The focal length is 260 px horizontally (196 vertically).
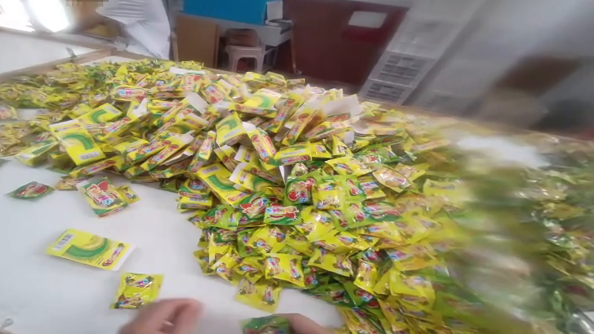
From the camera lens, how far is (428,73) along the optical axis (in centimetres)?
264.9

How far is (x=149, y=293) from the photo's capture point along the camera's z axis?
1.068ft

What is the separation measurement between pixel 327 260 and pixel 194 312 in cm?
20.3

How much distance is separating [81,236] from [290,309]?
357 mm

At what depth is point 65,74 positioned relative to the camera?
80.5cm

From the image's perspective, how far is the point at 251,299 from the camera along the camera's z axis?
14.61 inches

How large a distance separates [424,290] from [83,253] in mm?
501

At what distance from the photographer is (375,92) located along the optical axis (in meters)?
2.821

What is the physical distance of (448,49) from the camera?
2392 millimetres

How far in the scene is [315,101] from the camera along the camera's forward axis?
475 mm

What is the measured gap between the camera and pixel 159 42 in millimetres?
1496

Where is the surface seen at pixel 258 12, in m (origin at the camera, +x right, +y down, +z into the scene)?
(-0.382, -1.886, 2.411)

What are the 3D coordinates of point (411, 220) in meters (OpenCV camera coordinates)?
(0.172, 0.115, 0.459)

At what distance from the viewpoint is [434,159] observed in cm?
58.0

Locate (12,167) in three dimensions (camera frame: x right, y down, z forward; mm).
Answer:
(-602, -2, 426)

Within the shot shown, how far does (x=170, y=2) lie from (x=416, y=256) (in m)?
4.014

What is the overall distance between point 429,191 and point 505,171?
392 mm

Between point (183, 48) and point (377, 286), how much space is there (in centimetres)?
322.0
